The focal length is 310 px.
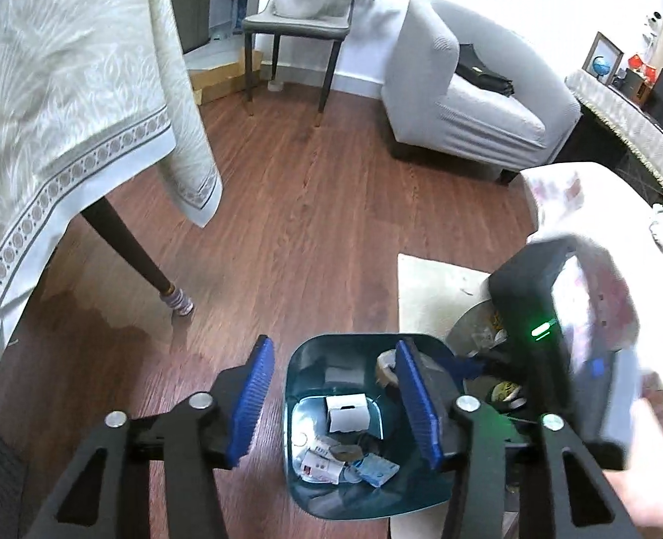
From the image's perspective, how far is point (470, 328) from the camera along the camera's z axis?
565 mm

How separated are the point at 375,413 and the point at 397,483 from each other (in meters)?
0.168

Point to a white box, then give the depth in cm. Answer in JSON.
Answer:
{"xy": [348, 412], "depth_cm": 51.7}

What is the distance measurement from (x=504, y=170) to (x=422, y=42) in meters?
0.738

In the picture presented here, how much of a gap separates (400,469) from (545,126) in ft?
4.116

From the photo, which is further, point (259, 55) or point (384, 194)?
point (259, 55)

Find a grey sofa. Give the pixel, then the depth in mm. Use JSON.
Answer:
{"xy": [465, 106], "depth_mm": 843}

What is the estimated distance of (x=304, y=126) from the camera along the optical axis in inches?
45.32

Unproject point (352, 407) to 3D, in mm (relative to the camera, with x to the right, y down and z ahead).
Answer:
(39, 257, 525)

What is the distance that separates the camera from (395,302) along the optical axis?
736 millimetres

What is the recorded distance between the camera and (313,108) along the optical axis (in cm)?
126.2

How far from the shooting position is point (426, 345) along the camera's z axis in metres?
0.381

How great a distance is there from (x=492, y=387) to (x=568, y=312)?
0.491 metres

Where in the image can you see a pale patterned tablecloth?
(40, 110)

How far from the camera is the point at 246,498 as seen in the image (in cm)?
43.3

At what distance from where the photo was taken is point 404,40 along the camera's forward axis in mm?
886

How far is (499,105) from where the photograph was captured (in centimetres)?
84.2

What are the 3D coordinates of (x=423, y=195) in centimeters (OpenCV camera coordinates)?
(31.8, -25.6, 100.2)

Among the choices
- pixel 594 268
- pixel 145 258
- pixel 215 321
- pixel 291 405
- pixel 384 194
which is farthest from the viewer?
pixel 384 194

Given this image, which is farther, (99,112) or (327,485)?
(327,485)
